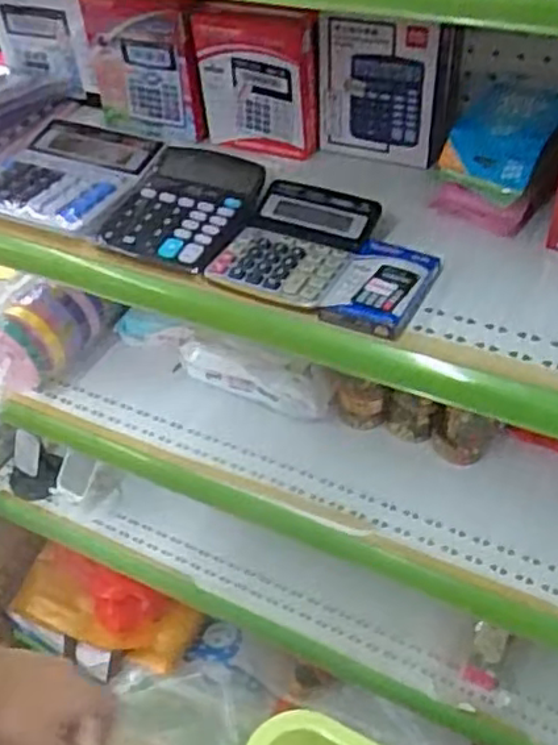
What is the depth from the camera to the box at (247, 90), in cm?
79.8
